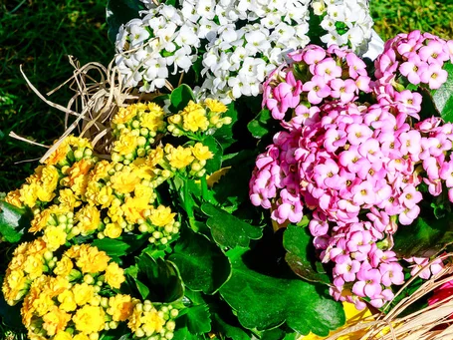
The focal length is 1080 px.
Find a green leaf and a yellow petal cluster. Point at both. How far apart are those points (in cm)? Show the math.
Green leaf: pixel (279, 301), depth ~ 63.5 cm
Yellow petal cluster: pixel (199, 118), depth ~ 59.9 cm
Offset in the image plane ~ 11.4 cm
Depth offset = 63.5 - 59.9 = 3.6 cm
Distance = sqrt(offset in the image plane**2 + depth offset**2) = sqrt(11.4**2 + 3.6**2) = 12.0 cm
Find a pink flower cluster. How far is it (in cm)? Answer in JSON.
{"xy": [375, 178], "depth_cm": 57.2}
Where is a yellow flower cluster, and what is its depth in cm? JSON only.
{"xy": [80, 301], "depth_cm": 57.0}
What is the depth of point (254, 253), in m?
0.657
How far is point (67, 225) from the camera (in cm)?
59.0
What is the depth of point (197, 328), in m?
0.622
